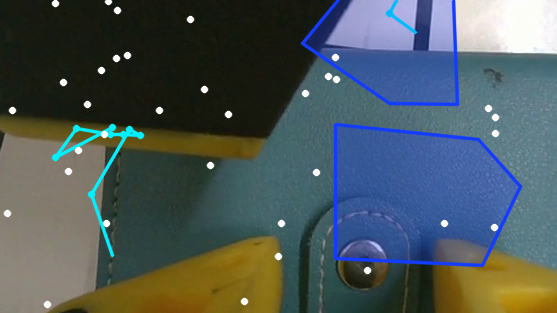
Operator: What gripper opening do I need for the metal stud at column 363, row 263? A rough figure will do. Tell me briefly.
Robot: It measures about 1 cm.
